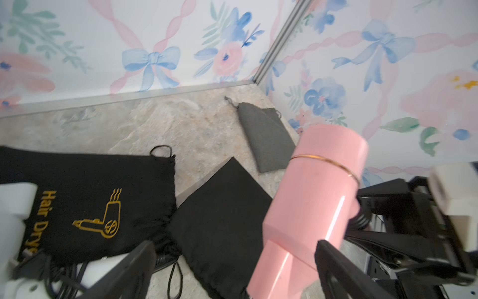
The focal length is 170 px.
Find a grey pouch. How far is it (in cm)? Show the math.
Location: (264, 137)
Opposite edges: (251, 103), (281, 169)
Size in pixels = √((281 - 251)² + (169 - 103)²) = 72 px
Actual size ≈ 23.7 cm
Distance = focal length · actual size / size in pixels = 170 · 23.7 / 72 = 56.0 cm
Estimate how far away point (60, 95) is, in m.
0.34
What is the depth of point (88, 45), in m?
0.31
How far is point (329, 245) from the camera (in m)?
0.09
